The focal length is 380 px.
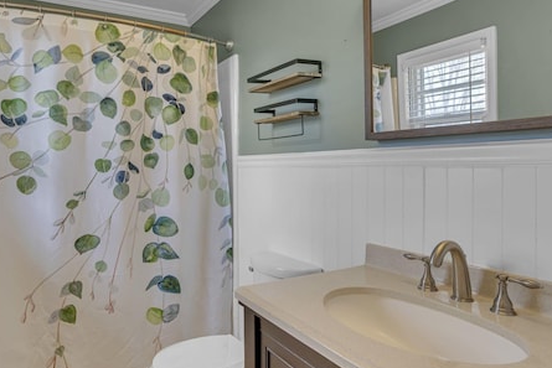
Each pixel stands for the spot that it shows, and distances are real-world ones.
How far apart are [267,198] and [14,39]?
4.71ft

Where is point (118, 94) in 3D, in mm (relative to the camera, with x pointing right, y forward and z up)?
(-828, 1913, 467)

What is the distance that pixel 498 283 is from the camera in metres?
1.07

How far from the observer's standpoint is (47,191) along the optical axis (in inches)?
69.2

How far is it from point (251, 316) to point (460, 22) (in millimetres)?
1026

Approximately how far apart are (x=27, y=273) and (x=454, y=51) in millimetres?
1974

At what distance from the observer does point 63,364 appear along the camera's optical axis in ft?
6.15

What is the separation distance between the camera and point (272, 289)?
115 centimetres

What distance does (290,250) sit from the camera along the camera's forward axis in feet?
5.96

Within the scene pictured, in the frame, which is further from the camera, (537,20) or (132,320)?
(132,320)

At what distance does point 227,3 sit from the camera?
7.56ft

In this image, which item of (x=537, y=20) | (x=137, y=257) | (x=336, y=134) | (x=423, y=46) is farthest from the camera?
(x=137, y=257)

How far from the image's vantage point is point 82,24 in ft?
5.92

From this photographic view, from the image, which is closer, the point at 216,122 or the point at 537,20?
the point at 537,20

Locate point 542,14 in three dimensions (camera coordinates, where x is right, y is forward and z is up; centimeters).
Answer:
(63, 99, 41)

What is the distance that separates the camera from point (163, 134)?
2.06 meters

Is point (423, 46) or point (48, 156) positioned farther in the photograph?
point (48, 156)

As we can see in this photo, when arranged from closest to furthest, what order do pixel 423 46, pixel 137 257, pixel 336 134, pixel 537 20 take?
1. pixel 537 20
2. pixel 423 46
3. pixel 336 134
4. pixel 137 257

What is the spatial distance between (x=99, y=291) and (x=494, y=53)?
6.37 ft

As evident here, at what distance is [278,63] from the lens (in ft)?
6.21

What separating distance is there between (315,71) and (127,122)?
1010 mm

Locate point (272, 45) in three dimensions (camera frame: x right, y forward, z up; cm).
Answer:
(-3, 194, 71)

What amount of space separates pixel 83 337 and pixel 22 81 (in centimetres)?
132
